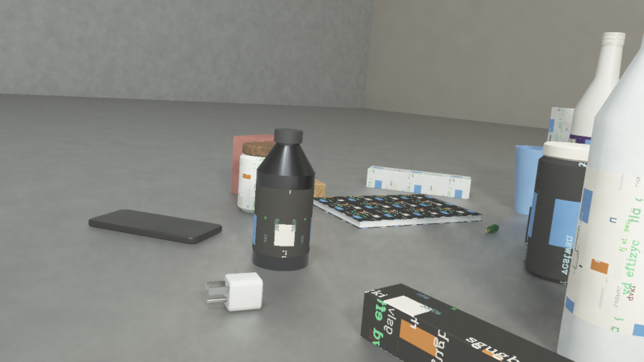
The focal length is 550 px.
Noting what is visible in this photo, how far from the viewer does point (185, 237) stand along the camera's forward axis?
2.090 feet

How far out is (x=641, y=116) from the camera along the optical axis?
14.27 inches

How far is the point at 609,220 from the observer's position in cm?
38.0

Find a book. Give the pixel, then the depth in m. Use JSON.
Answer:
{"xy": [394, 210], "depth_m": 0.849}

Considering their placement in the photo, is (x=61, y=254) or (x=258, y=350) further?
(x=61, y=254)

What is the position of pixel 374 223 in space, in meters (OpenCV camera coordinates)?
(0.075, 0.060, 0.780)

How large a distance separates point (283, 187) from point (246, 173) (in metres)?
0.254

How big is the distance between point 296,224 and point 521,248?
0.338 meters

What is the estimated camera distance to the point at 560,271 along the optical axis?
23.28 inches

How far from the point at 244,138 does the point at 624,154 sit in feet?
2.083

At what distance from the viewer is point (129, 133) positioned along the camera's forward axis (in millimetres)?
1703

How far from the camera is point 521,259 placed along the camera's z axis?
0.679 m

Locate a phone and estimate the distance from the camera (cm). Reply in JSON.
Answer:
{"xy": [157, 226], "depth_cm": 67.0}

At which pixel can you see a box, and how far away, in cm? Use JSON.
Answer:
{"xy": [419, 182], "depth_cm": 106.9}

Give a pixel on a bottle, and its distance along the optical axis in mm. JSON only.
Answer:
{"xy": [283, 205], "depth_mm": 558}

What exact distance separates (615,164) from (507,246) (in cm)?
37.9

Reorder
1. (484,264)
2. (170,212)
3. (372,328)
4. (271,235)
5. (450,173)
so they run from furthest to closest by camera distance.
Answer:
(450,173)
(170,212)
(484,264)
(271,235)
(372,328)

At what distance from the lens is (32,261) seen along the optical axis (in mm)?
544

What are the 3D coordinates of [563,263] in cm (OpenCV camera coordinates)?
(26.1, 9.0, 58.9)

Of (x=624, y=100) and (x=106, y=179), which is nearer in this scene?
(x=624, y=100)

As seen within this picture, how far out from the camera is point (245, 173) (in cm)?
80.0
